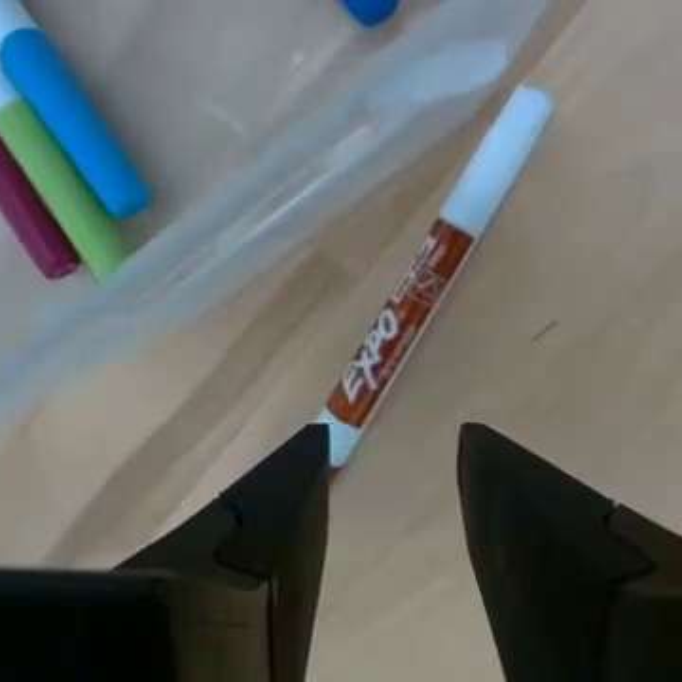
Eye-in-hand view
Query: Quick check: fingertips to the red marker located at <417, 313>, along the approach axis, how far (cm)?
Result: That'd be 3.0 centimeters.
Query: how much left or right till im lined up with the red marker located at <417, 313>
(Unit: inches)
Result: 0.4 inches right, more or less.
